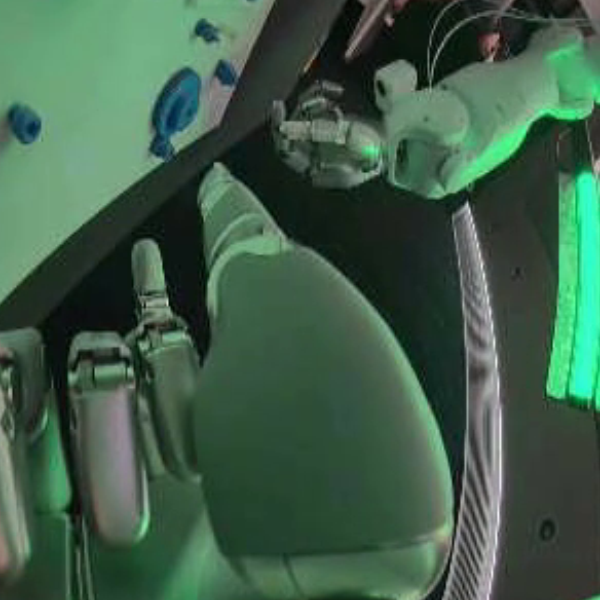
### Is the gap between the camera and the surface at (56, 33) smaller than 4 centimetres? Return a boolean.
False

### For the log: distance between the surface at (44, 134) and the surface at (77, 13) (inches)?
Around 2.5 inches, point to point.

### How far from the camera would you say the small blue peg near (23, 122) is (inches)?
Roughly 2.8 inches.

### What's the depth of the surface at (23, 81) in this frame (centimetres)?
Roughly 6.6 centimetres from the viewpoint.

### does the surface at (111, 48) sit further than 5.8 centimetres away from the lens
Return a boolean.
True

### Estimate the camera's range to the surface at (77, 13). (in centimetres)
7.3 centimetres or so.

